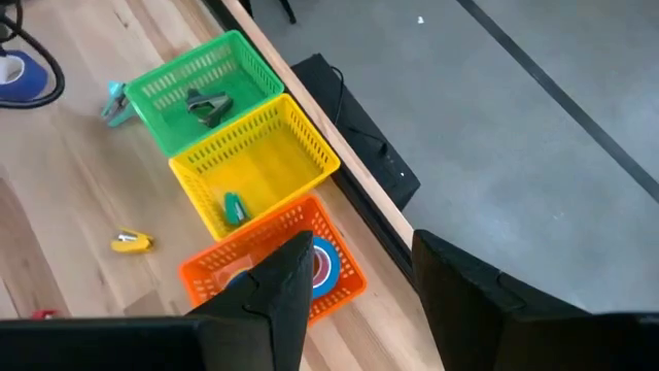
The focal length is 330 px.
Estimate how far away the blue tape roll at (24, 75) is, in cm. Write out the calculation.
Actual size ≈ 6.0 cm
Opposite edges: (24, 53), (24, 101)
Apparent size = 101 - 53 = 48 px
Depth = focal length * actual size / apparent size = 330 * 6.0 / 48 = 41.2 cm
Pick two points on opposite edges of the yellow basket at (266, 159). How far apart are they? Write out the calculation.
Actual size ≈ 15.4 cm
Opposite edges: (191, 201), (316, 130)
Apparent size = sqrt((316 - 191)^2 + (201 - 130)^2) = 144 px
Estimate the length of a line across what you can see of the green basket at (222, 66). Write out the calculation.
Actual size ≈ 15.2 cm
Opposite edges: (145, 123), (259, 56)
Apparent size = sqrt((259 - 145)^2 + (123 - 56)^2) = 132 px
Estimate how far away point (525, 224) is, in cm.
131.1
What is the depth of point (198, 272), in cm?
33.5
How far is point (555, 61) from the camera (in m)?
1.590
